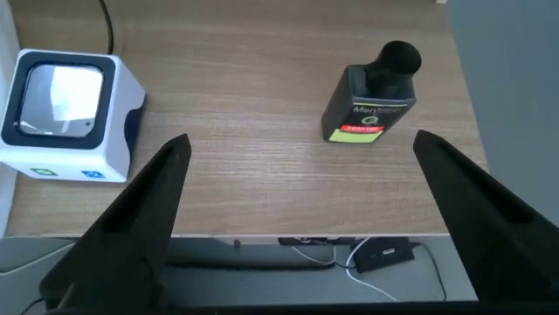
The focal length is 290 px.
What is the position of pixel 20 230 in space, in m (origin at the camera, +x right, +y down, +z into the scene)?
(-0.242, 0.070, 0.266)

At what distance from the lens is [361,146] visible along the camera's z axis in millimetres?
340

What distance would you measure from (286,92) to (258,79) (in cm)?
3.8

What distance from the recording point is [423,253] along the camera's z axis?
0.967 meters

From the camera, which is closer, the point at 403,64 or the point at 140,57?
the point at 403,64

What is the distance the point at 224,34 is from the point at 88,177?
0.761 ft

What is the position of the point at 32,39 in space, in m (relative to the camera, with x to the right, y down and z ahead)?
(-0.288, -0.136, 0.333)

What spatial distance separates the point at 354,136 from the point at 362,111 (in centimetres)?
5.8

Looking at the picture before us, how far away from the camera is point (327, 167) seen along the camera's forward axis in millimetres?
324

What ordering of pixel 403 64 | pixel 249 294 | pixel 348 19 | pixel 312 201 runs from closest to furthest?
1. pixel 403 64
2. pixel 312 201
3. pixel 348 19
4. pixel 249 294

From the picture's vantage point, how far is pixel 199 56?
1.160 ft

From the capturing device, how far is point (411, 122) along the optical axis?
14.29 inches

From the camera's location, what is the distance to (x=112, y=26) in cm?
35.4

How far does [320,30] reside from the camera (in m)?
0.394

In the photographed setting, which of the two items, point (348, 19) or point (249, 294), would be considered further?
point (249, 294)

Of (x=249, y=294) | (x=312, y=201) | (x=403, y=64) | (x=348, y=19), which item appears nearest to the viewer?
(x=403, y=64)

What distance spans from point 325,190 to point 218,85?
0.577 feet

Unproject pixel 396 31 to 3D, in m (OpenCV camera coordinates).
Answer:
(0.172, -0.180, 0.412)

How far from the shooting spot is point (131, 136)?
0.293 meters

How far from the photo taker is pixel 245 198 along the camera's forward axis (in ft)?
0.986

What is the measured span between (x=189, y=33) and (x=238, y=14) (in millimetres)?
73

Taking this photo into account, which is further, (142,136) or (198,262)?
(198,262)

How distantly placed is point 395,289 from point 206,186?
0.863 metres
